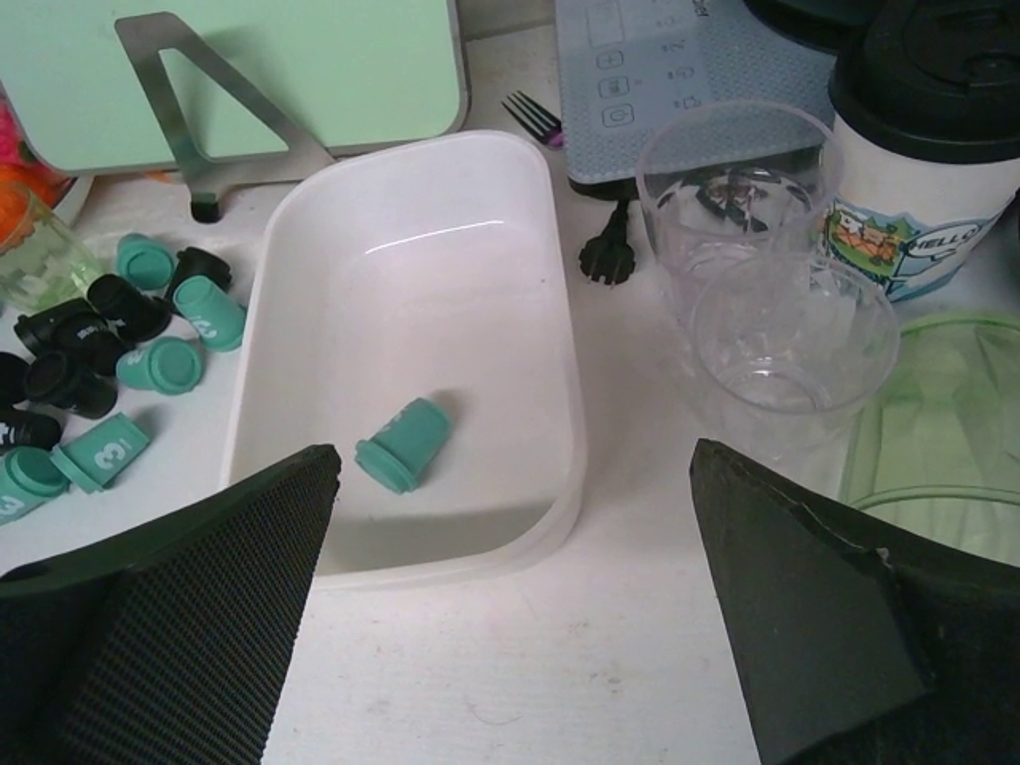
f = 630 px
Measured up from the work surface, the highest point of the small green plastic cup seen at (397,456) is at 3.5 cm.
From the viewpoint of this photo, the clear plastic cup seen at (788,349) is 29.4 cm away.
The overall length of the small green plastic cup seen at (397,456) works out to 4.7 cm.
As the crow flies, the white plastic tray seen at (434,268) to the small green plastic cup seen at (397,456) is 13.9 cm.
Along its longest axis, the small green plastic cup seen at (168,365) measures 4.9 cm.
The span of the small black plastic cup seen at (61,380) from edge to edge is 3.0 cm.
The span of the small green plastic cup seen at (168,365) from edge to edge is 3.1 cm.
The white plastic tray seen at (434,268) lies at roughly 38.8 cm from the camera.
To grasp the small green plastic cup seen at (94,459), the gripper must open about 2.9 cm.
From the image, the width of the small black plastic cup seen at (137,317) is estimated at 2.9 cm.
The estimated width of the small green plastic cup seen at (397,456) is 2.8 cm.
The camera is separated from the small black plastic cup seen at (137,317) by 40.5 cm.
